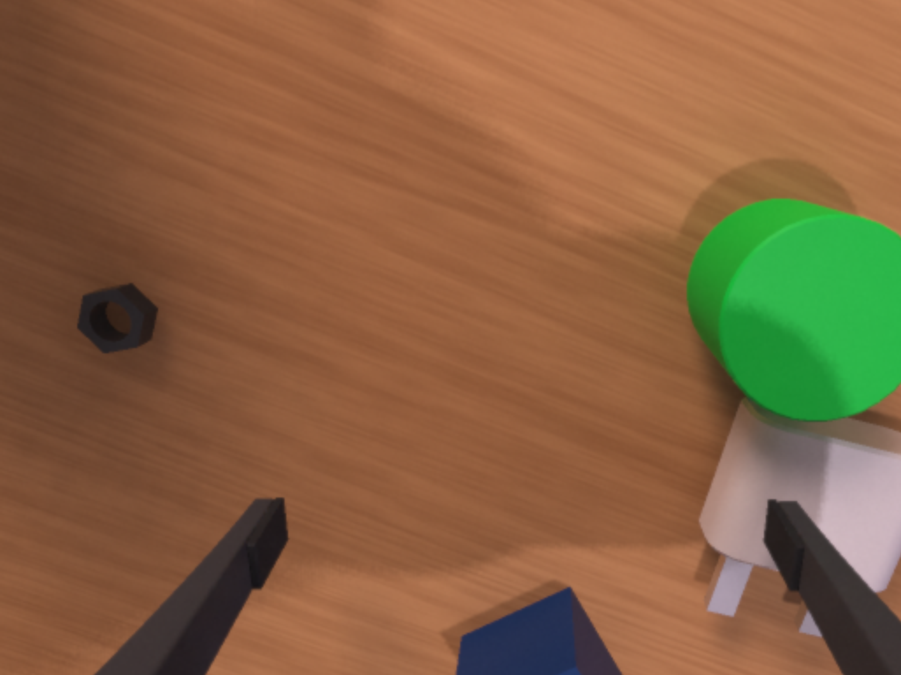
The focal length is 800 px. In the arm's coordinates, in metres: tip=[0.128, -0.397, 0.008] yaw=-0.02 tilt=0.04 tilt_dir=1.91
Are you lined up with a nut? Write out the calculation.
Nut: at (100, 324)
Where the gripper would land: (528, 467)
Gap right in the picture ≈ -0.092 m
Gap up in the picture ≈ 0.033 m
Picture right, in the arm's axes = (cos(yaw), sin(yaw)) = (cos(-0.02), sin(-0.02)) = (1.000, -0.020)
Picture up, in the arm's axes = (-sin(yaw), cos(yaw)) = (0.020, 1.000)
Move = gap right × picture right + gap up × picture up = -0.092 × (1.000, -0.020) + 0.033 × (0.020, 1.000) = (-0.091, 0.035) m
New position = tip + move = (0.128, -0.397) + (-0.091, 0.035) = (0.037, -0.362) m
Distance to move = √((-0.091)² + 0.035²) = 0.097 m
Lined up (within 0.02 m)? 0.097 ≥ 0.02, so no
